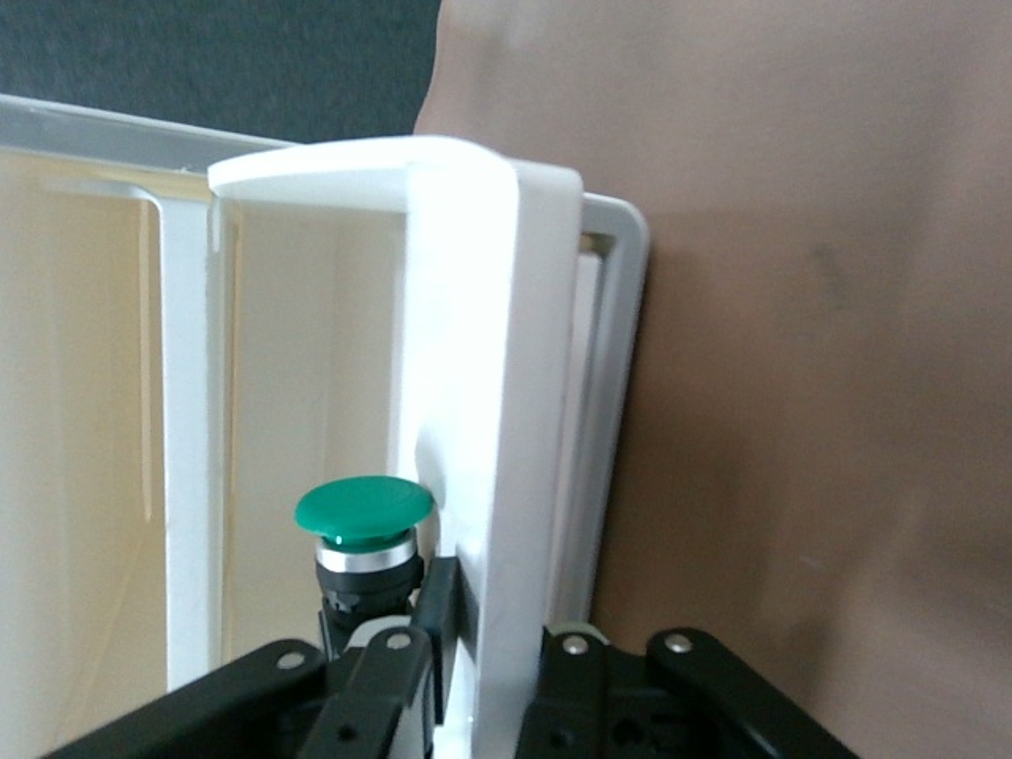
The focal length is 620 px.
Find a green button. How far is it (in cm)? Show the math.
Position in the image: (356, 513)
Edges: (296, 513), (429, 513)
Span in pixels = 429 - 296 = 133 px
True span ~ 3.4 cm
Distance from the camera = focal length * true span / span in pixels = 620 * 3.4 / 133 = 15.8 cm
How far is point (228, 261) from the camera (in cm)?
18.8
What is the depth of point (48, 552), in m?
0.279
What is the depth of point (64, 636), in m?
0.303
